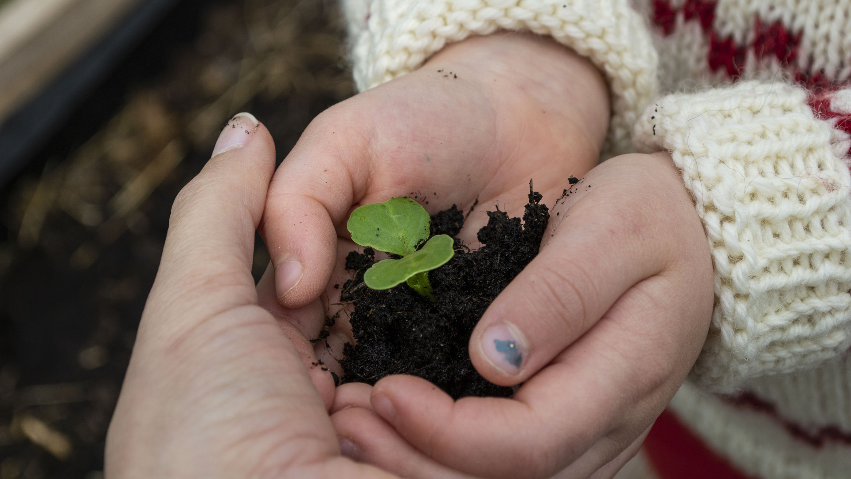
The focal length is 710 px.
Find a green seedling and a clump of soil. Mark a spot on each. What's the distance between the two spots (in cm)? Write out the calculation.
Green seedling: at (401, 241), depth: about 17.7 cm
Clump of soil: at (454, 311), depth: about 16.8 cm
Difference in the image plane: about 2.1 cm
Depth difference = 17.7 - 16.8 = 0.9 cm
Straight-line distance = sqrt(difference in the image plane^2 + depth difference^2) = sqrt(2.1^2 + 0.9^2) = 2.3 cm
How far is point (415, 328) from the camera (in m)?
0.17
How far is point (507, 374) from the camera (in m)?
0.14
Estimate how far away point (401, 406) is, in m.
0.14
